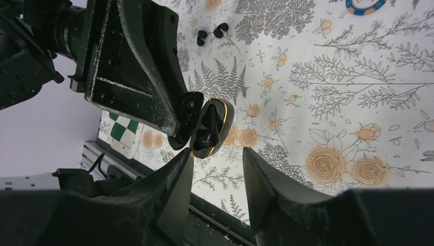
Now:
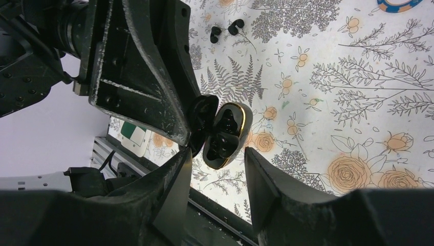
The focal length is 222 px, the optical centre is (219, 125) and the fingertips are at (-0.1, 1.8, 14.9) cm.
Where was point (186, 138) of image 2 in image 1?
[175, 129]
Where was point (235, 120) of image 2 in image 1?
[218, 114]
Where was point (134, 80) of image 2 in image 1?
[127, 78]
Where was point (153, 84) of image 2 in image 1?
[145, 81]
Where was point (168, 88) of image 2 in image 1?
[159, 85]
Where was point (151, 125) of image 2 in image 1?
[143, 118]
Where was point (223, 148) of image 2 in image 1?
[207, 140]
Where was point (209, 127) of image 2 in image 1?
[195, 120]
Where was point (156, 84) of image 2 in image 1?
[148, 82]
